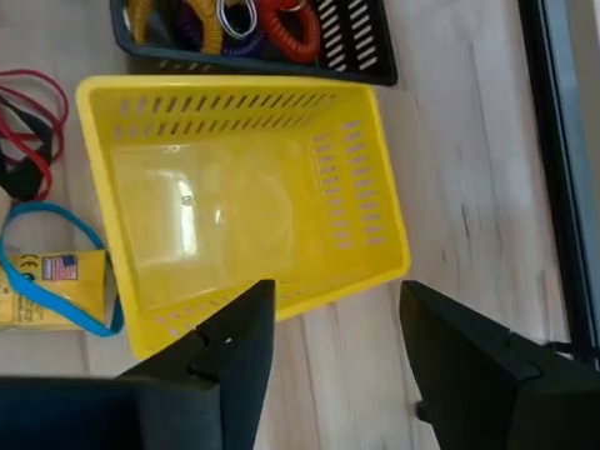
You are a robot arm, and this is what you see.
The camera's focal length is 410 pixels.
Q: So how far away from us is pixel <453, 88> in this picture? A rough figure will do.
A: 0.36 meters
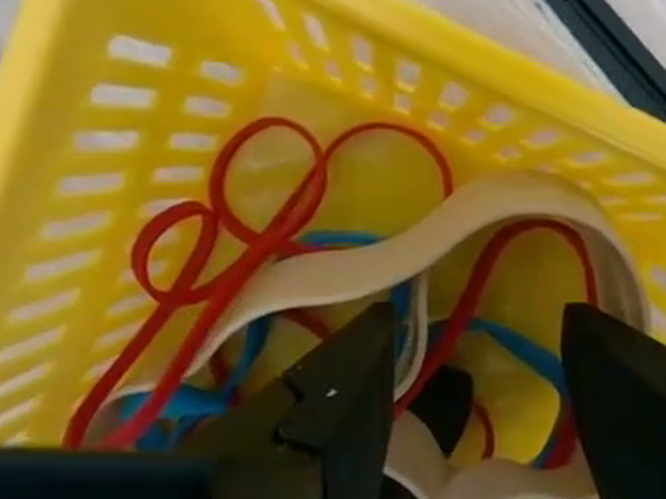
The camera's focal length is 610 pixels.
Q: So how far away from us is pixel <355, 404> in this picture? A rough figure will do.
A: 0.07 meters
